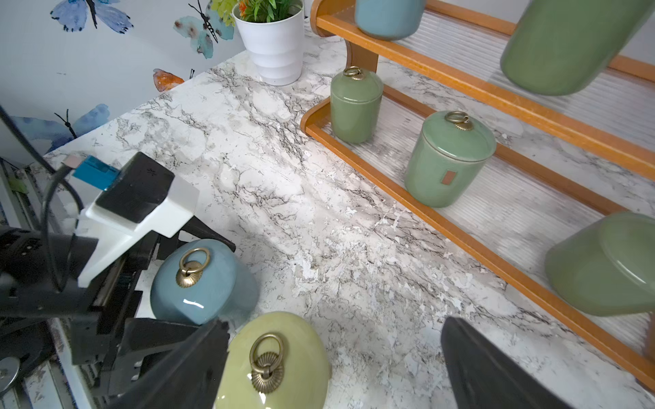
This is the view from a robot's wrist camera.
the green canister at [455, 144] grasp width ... 7.4 cm
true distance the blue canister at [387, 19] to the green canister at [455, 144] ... 13.7 cm
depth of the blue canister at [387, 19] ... 23.1 cm
